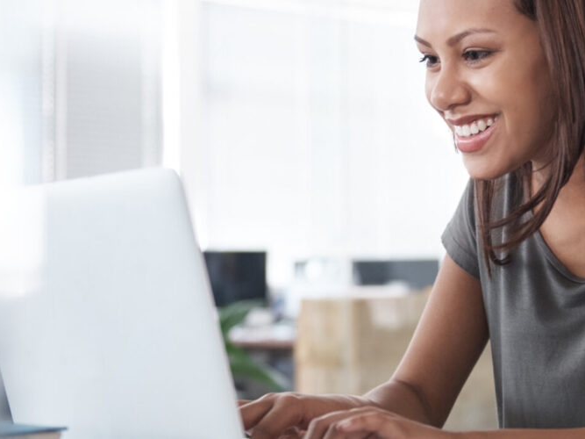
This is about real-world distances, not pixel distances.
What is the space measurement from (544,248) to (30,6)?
23.4 inches

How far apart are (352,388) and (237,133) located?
1.00 meters

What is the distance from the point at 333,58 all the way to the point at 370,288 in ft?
2.69

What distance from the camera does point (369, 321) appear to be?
3671 millimetres

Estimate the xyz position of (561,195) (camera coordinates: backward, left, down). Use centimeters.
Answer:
(-115, -30, -3)

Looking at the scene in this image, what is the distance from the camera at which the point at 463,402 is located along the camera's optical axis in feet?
11.9

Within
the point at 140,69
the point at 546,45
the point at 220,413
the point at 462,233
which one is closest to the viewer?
the point at 220,413

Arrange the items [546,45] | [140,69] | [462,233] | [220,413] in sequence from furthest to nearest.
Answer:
[140,69] > [462,233] > [546,45] > [220,413]

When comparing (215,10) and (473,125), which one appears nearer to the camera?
(473,125)

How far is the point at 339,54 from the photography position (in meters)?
3.76

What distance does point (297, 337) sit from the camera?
374 cm

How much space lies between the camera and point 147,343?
0.71m

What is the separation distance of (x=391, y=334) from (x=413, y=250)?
1.27 feet

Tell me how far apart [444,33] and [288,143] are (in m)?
2.75

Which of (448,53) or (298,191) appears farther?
(298,191)

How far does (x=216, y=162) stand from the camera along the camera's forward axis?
385 cm

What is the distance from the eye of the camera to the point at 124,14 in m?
3.50

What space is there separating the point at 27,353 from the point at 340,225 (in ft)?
9.50

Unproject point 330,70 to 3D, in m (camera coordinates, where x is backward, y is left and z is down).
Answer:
(-3.74, -0.13, -0.52)

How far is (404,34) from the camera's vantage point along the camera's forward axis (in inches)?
153

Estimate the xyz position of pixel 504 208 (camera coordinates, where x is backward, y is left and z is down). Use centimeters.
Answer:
(-123, -25, -1)

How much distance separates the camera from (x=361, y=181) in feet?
12.3

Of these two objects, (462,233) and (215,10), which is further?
(215,10)
